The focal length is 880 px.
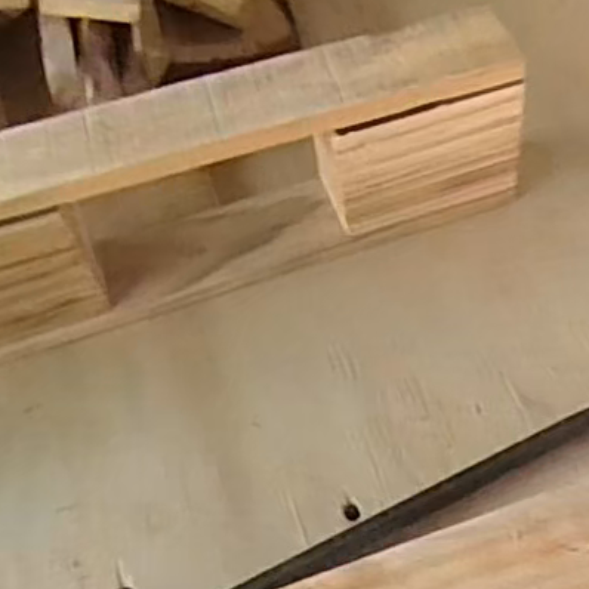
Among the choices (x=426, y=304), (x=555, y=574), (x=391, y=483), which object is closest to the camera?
(x=555, y=574)

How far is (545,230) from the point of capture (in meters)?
0.57

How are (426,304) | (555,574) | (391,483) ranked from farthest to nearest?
1. (426,304)
2. (391,483)
3. (555,574)

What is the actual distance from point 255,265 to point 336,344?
0.08 meters

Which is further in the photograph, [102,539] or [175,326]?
[175,326]

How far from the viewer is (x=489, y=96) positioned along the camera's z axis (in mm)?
515

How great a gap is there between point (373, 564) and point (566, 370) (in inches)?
8.60

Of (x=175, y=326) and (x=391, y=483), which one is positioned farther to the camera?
(x=175, y=326)

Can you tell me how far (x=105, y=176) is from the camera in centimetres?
48.7

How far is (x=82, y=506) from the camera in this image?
51.4 cm

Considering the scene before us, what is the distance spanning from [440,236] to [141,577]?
0.28m

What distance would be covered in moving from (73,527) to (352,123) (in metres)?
0.28

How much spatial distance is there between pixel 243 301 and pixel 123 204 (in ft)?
0.34

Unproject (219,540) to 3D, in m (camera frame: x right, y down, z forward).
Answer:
(-0.040, 0.135, 0.482)

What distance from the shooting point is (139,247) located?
0.58 meters

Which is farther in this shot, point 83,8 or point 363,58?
point 83,8

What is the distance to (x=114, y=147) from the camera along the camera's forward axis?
49.6 cm

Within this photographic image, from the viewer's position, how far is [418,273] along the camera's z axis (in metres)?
0.56

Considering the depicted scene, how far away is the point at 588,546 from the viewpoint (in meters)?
0.34

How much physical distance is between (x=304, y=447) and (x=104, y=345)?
147 millimetres

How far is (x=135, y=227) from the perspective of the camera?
590 mm

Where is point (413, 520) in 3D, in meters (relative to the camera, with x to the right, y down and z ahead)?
(0.064, 0.122, 0.466)

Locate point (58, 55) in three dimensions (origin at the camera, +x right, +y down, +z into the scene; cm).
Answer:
(-14.3, -14.6, 58.2)
